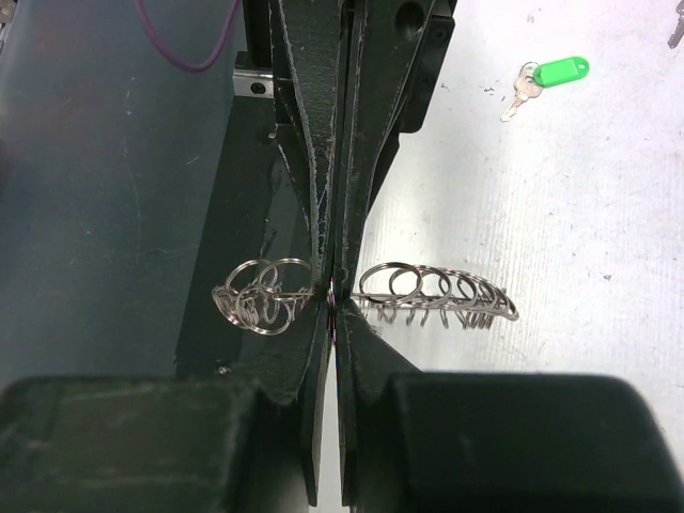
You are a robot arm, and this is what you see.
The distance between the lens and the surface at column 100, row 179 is 0.486 metres.
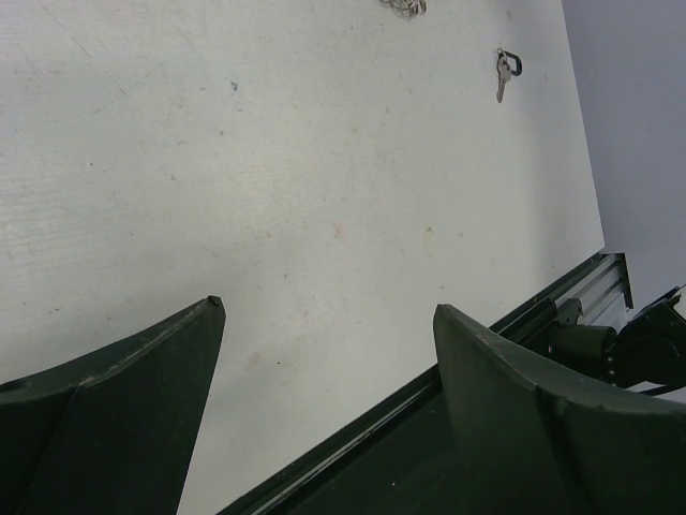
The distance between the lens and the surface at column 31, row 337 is 0.171 metres.
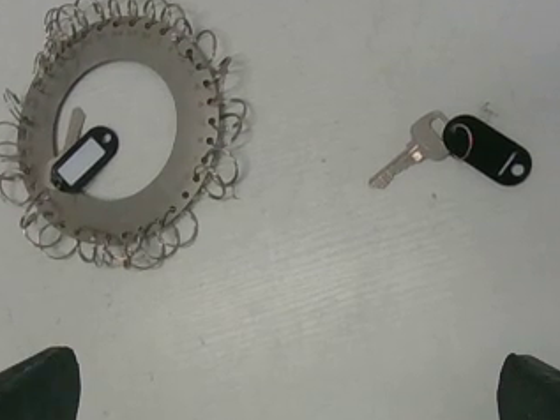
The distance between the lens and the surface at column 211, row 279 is 0.398 metres.
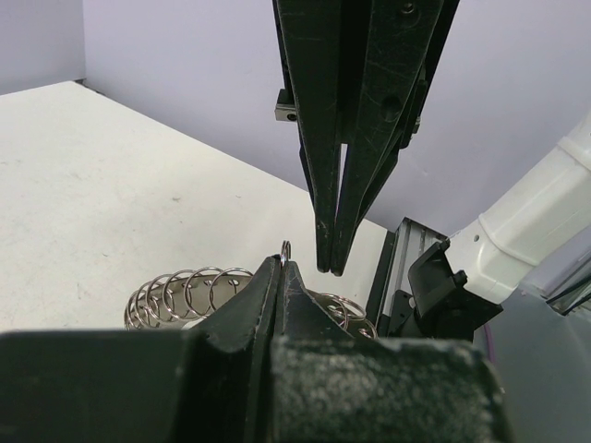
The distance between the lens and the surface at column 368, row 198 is 0.162 metres.
